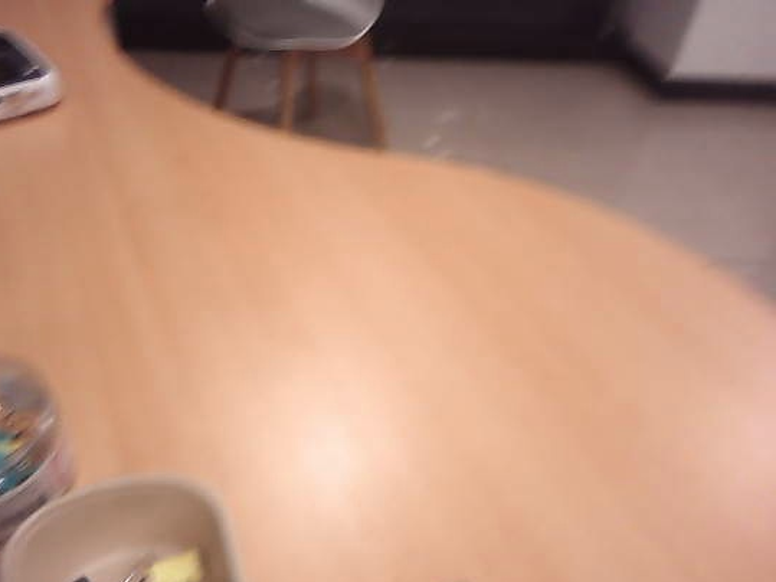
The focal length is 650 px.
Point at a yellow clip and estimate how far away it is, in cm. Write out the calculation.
Position in the image: (176, 572)
Endpoints: (148, 581), (200, 564)
Size in pixels = √((200 - 148)² + (581 - 564)²) = 55 px
True size ≈ 2.9 cm
Depth = focal length · true size / size in pixels = 650 · 2.9 / 55 = 34.3 cm
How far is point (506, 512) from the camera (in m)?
0.422
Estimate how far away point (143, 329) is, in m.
0.525
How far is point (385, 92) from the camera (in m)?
2.784
